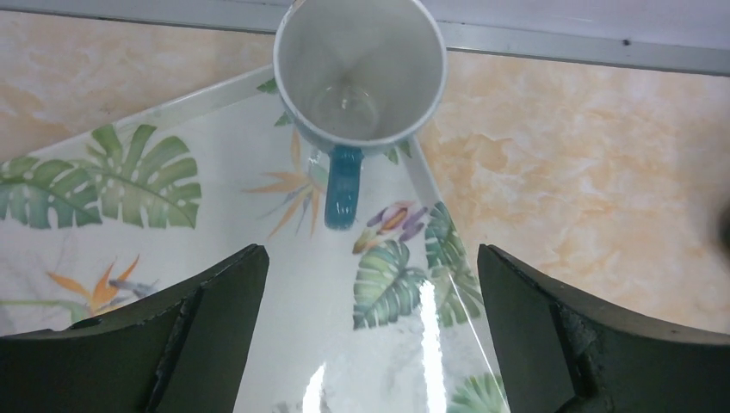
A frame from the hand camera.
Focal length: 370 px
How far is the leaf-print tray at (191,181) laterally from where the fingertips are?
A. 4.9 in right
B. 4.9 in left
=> B. 4.9 in left
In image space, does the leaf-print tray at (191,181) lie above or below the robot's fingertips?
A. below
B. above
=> B. above
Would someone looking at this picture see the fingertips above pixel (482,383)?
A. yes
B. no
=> A. yes
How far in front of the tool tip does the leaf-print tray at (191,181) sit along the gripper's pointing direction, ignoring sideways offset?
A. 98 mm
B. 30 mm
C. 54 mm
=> A. 98 mm
